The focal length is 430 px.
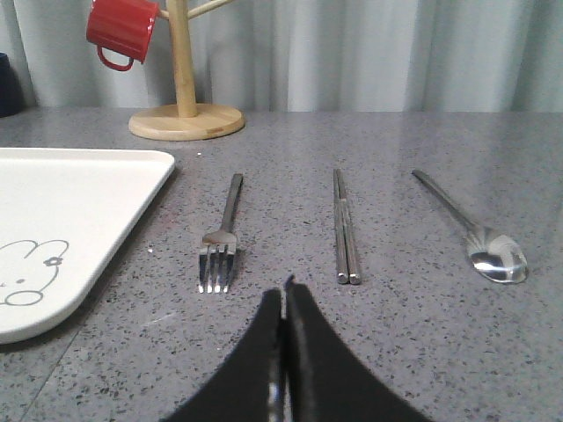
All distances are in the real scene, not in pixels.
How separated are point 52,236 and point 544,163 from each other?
46.9 centimetres

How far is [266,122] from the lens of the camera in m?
0.595

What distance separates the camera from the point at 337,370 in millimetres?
74

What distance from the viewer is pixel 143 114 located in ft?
1.902

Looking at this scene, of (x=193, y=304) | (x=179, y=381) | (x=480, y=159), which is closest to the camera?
(x=179, y=381)

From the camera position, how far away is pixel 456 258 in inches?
11.66

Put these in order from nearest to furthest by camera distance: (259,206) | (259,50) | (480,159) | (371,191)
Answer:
(259,206), (371,191), (480,159), (259,50)

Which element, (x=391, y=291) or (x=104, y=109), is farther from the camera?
(x=104, y=109)

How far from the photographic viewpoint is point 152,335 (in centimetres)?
22.8

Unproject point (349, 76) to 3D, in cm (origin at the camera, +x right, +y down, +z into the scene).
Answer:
(10.3, -18.1, 63.3)

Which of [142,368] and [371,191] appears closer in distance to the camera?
[142,368]

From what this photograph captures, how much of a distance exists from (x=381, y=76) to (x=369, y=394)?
0.615 m

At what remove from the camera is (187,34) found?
0.534m

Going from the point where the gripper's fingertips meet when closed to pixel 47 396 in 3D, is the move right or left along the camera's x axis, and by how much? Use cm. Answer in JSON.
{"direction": "left", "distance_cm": 10.6}

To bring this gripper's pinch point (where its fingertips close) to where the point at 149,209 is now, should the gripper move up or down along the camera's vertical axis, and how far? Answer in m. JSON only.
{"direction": "up", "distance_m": 0.025}

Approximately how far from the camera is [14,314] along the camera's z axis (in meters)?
0.240

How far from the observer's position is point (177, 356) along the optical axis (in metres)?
0.215

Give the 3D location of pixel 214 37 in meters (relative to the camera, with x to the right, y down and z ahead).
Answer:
(-0.091, -0.231, 0.615)

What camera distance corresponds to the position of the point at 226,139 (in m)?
0.529

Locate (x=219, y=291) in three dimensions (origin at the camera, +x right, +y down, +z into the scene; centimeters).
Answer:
(-3.6, 5.5, 26.1)

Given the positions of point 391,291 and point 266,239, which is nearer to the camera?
point 391,291

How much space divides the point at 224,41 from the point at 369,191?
348 millimetres

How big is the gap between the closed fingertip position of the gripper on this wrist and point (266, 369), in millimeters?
41

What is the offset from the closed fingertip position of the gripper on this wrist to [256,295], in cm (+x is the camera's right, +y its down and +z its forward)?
(-1.6, 2.5, 14.2)

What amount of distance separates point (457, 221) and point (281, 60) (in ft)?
1.256

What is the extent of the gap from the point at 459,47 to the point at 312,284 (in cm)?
49.3

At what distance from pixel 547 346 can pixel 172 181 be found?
318 millimetres
